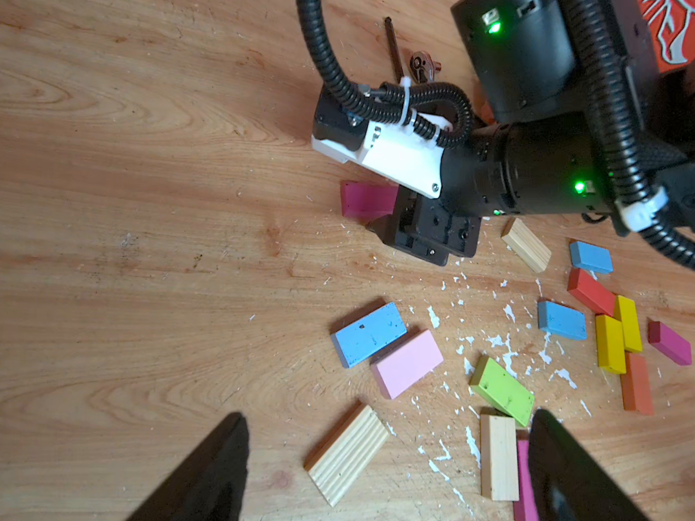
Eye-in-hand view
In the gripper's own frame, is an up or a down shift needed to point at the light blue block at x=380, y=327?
For pointing at the light blue block at x=380, y=327, the required vertical shift in the end effector's frame is down.
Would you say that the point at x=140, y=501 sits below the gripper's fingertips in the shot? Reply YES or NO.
YES.
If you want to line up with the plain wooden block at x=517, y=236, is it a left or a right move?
Horizontally, the plain wooden block at x=517, y=236 is offset from the gripper to the right.
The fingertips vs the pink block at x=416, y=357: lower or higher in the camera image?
In the camera image, the fingertips appear lower than the pink block at x=416, y=357.
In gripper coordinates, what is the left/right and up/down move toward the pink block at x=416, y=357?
The sideways and vertical offset from the gripper's axis to the pink block at x=416, y=357 is 2.5cm right and 14.9cm down.
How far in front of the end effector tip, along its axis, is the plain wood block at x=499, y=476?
For the fingertips to be even with the plain wood block at x=499, y=476, the arm must advance 12.2cm.
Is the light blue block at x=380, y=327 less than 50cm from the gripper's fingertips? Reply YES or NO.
YES
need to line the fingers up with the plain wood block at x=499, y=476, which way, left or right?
The plain wood block at x=499, y=476 is positioned to the gripper's right.
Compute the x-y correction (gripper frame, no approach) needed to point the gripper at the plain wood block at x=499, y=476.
To line the gripper up with the plain wood block at x=499, y=476 in its own frame, it should move 9.5cm right and 23.0cm down.
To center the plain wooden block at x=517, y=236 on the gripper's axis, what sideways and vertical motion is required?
In the gripper's own frame, pointing the fingers straight at the plain wooden block at x=517, y=236 calls for a shift of 14.9cm right and 11.2cm down.
